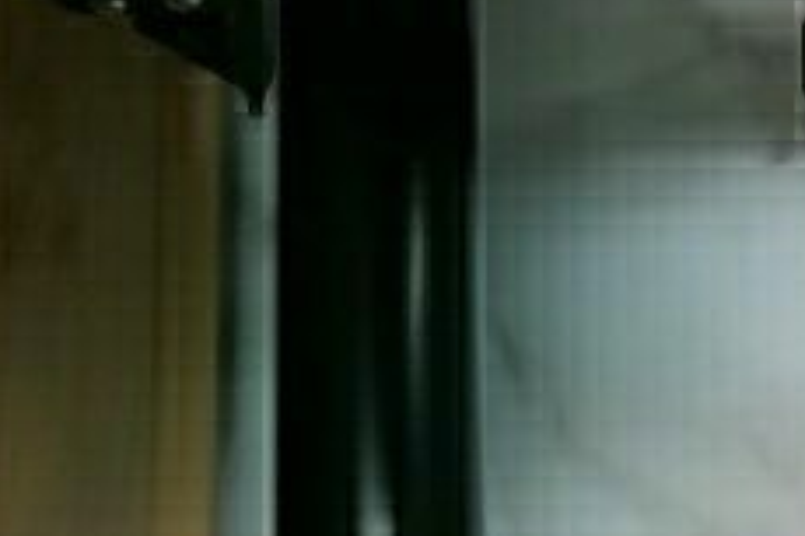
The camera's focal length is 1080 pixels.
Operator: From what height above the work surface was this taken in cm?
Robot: 19.6
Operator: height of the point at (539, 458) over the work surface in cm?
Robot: 0.0
